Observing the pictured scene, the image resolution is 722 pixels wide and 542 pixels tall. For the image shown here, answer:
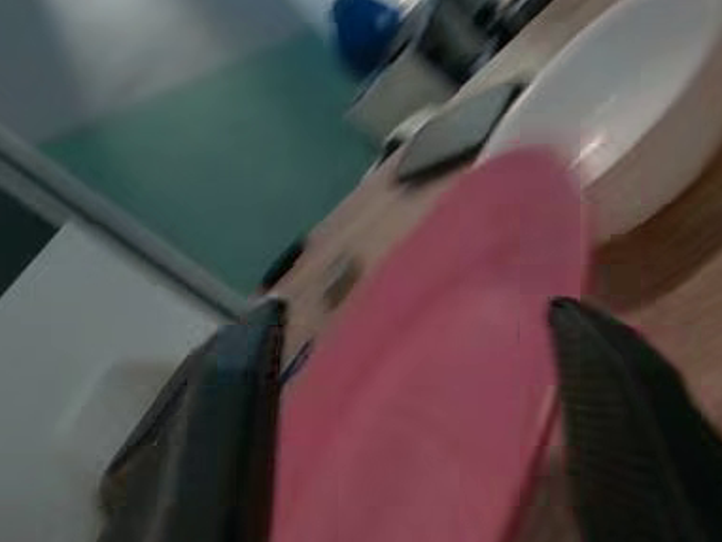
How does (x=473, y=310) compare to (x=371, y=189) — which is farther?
(x=371, y=189)

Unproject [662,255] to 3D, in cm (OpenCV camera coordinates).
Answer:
(12.6, -0.6, 32.6)

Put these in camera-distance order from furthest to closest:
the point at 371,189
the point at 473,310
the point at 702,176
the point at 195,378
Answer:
the point at 371,189
the point at 702,176
the point at 473,310
the point at 195,378

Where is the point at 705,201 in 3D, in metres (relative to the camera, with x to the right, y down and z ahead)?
(0.143, -0.029, 0.324)

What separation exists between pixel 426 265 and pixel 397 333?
27mm

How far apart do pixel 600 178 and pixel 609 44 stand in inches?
5.11

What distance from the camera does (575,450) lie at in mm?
96

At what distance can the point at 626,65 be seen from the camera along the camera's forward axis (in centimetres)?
39.3

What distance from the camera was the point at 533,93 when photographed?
43.6cm

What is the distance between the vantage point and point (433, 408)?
241mm

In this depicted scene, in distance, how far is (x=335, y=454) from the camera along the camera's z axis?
0.282 m

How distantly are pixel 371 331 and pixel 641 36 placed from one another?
0.693ft

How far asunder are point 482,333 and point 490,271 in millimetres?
23

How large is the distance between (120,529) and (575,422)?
5.5 centimetres

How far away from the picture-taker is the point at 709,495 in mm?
73

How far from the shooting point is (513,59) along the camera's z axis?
28.06 inches

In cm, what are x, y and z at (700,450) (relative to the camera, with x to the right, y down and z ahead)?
(3.3, 1.8, 7.8)

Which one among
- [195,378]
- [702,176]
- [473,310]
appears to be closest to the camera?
[195,378]

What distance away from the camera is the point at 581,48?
0.420 m

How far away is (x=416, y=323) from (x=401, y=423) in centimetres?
4.1

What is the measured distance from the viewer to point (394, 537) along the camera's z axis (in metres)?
0.215
